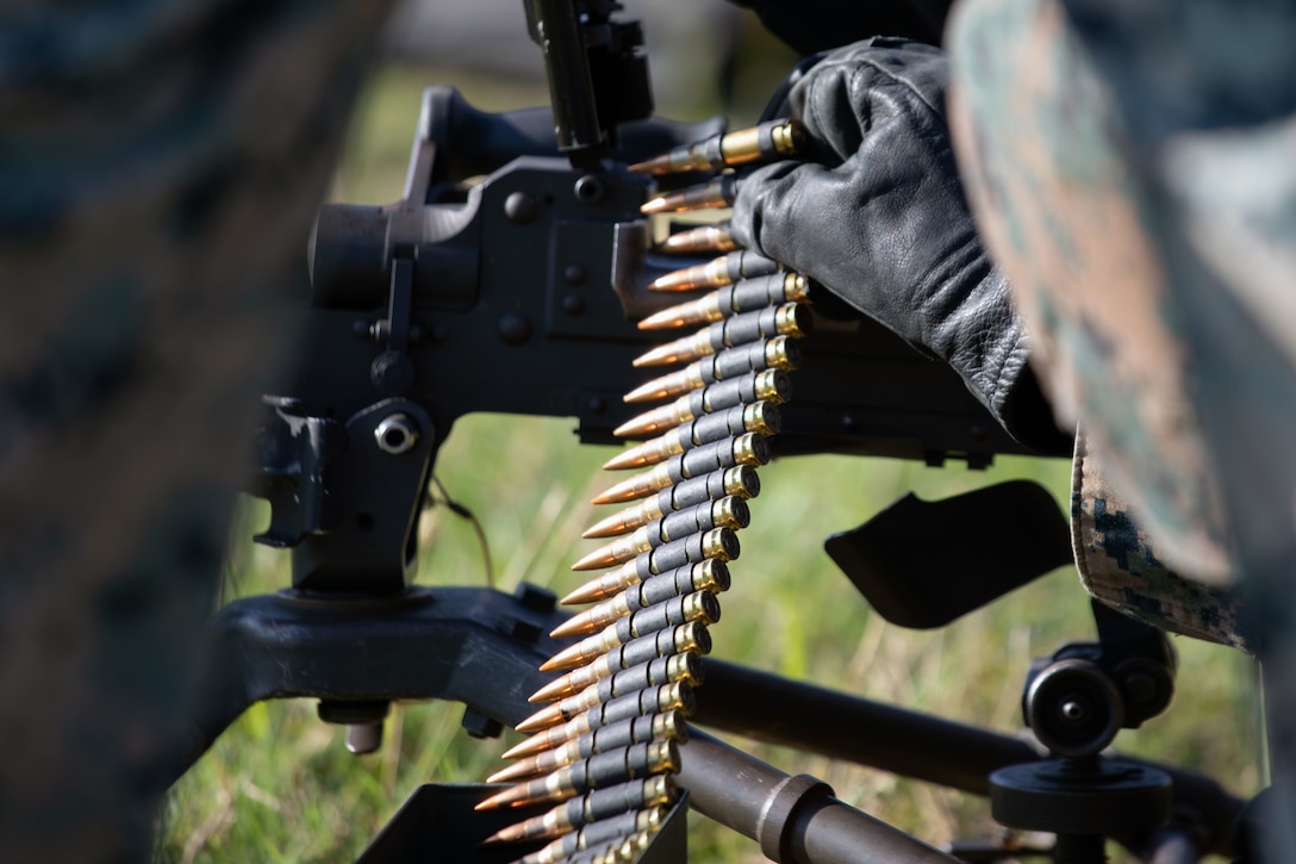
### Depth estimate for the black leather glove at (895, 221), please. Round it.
Roughly 94 cm.

